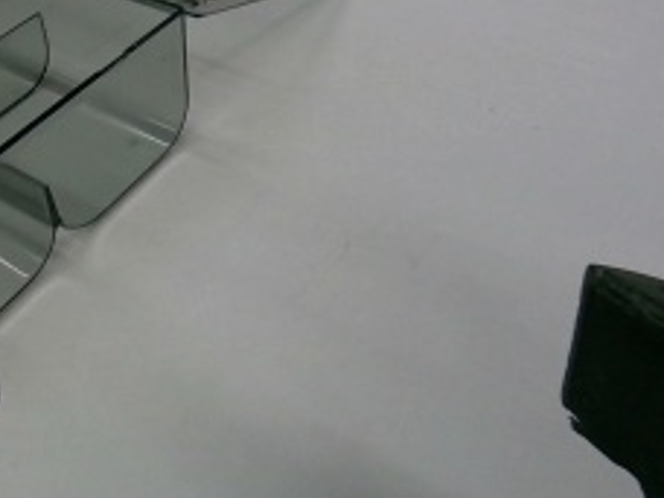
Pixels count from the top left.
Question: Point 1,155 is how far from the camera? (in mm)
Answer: about 127 mm

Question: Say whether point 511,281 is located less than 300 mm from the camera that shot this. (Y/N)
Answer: Y

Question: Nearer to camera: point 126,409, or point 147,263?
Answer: point 126,409

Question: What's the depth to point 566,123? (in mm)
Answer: about 220 mm

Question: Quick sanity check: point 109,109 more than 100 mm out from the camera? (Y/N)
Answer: Y

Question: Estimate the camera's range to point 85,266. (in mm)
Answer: about 166 mm

